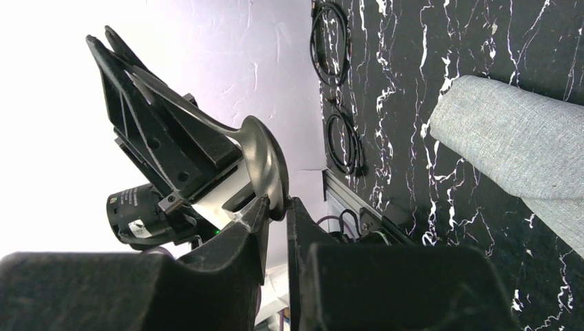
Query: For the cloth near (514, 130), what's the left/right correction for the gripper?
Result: Right 195 millimeters.
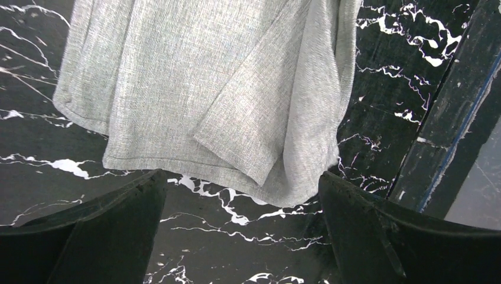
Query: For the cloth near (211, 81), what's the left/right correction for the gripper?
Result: Left 27 millimeters.
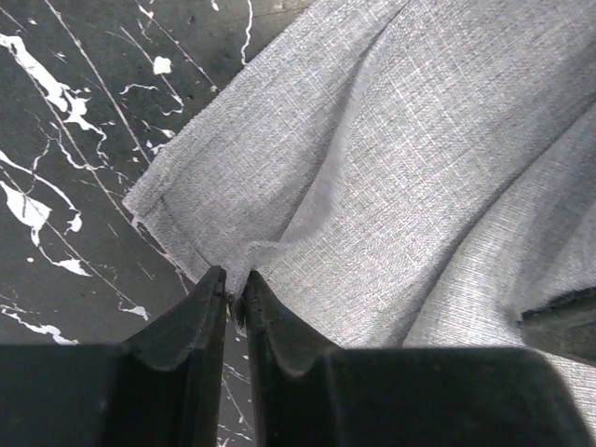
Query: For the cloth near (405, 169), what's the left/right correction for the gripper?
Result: Right 62 millimeters.
